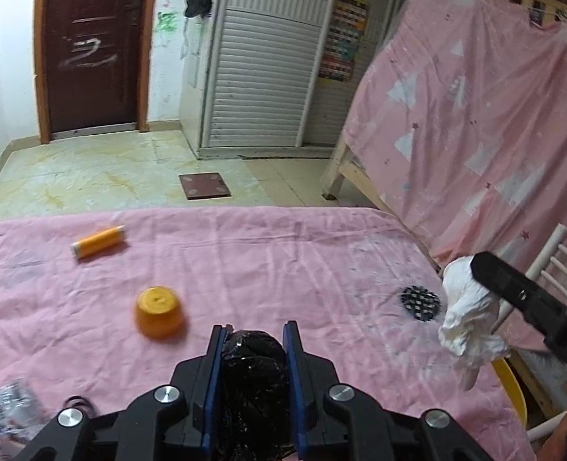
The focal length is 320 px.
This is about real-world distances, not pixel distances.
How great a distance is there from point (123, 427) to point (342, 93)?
255.2 cm

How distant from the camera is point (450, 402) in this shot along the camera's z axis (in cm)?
22.6

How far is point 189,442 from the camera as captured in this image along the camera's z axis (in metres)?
0.060

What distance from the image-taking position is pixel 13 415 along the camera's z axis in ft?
0.384

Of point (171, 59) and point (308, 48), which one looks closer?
point (308, 48)

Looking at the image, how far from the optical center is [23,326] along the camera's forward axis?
0.187m

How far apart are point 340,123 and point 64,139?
2.255m

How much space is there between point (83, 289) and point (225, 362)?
8.30 inches

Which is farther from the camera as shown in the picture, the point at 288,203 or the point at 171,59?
the point at 171,59

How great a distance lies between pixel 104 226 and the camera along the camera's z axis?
30.0cm

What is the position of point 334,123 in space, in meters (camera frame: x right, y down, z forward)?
(0.423, -0.866, 2.451)

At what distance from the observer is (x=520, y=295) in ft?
0.403

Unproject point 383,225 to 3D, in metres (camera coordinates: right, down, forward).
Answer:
(0.134, -0.008, 0.412)

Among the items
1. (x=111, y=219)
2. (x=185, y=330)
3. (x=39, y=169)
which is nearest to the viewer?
(x=185, y=330)

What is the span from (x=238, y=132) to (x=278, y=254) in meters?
1.935

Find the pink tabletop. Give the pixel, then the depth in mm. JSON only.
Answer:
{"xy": [304, 245], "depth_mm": 352}

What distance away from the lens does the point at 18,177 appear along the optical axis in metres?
1.544

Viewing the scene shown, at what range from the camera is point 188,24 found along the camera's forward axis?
183.0 centimetres

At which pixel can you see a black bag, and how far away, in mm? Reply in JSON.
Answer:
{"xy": [249, 369], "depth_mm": 96}
